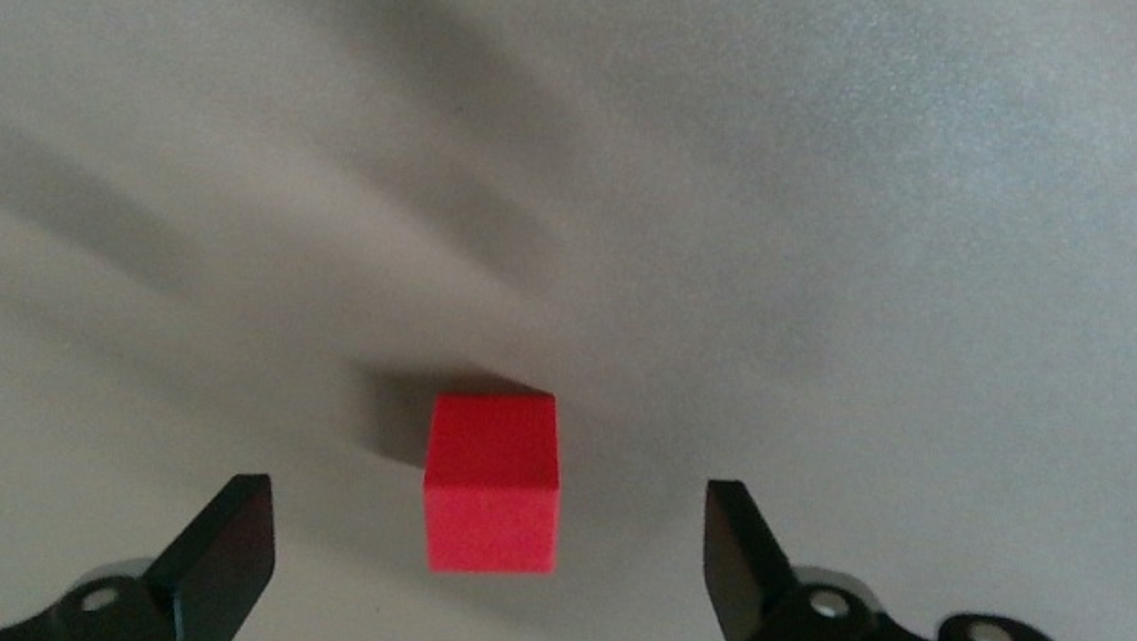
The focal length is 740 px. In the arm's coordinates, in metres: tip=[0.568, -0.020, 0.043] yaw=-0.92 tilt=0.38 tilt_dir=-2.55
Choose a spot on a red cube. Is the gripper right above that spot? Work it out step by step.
Red cube: at (495, 452)
Spot straight below the gripper: (496, 456)
Offset right in the image ≈ 0.000 m
Offset up in the image ≈ -0.002 m
Image right, in the arm's axes = (cos(yaw), sin(yaw)) = (cos(-0.92), sin(-0.92)) = (0.606, -0.796)
Image up, in the arm's axes = (-sin(yaw), cos(yaw)) = (0.796, 0.606)
Move = offset right × image right + offset up × image up = 0.000 × (0.606, -0.796) + (-0.002) × (0.796, 0.606) = (-0.002, -0.001) m
Goal = tip + move = (0.568, -0.020) + (-0.002, -0.001) = (0.566, -0.021) m
Length of the move = √((-0.002)² + (-0.001)²) = 0.002 m
Lined up (within 0.02 m)? 0.002 < 0.02, so yes
